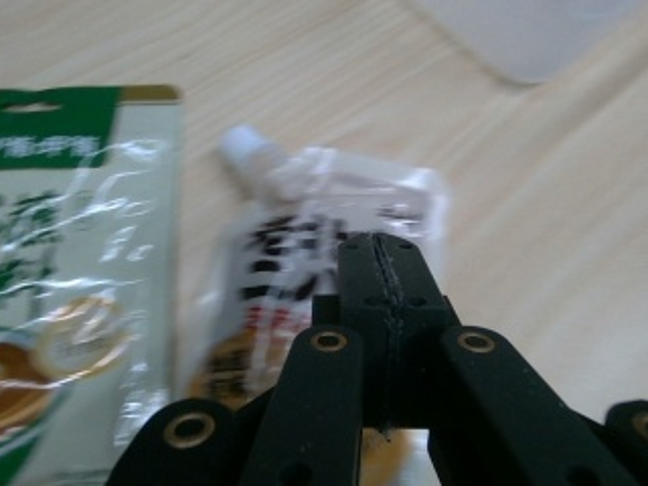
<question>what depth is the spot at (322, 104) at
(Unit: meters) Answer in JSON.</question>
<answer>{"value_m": 0.211}</answer>
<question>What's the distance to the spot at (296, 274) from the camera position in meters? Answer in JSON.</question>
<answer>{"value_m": 0.161}</answer>
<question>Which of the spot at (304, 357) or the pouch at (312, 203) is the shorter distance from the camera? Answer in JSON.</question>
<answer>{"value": "spot at (304, 357)"}</answer>
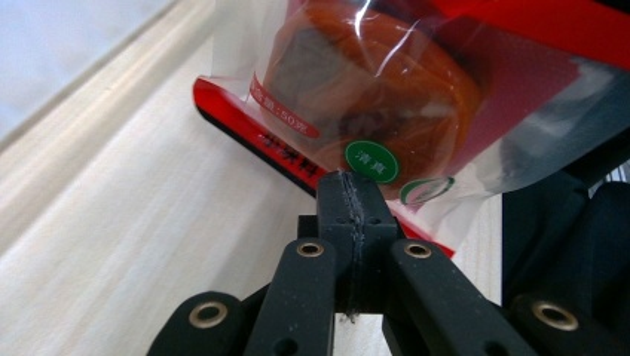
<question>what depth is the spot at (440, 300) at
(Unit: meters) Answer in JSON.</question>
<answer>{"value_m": 0.053}</answer>
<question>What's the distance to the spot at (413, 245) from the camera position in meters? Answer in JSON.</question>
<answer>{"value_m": 0.068}</answer>
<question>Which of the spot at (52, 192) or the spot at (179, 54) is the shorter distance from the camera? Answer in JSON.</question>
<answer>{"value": "spot at (52, 192)"}</answer>
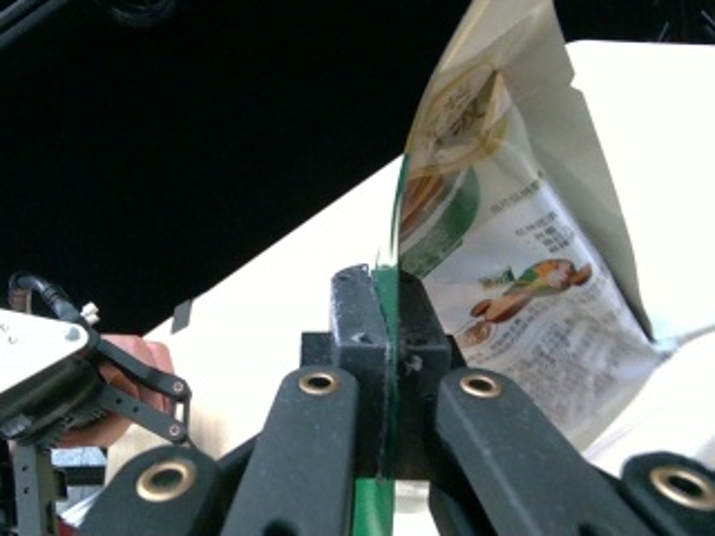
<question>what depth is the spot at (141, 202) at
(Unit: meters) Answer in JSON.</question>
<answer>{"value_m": 0.921}</answer>
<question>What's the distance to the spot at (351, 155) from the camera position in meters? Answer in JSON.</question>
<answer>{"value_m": 0.997}</answer>
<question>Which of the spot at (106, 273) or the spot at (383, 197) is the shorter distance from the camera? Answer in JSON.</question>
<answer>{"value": "spot at (383, 197)"}</answer>
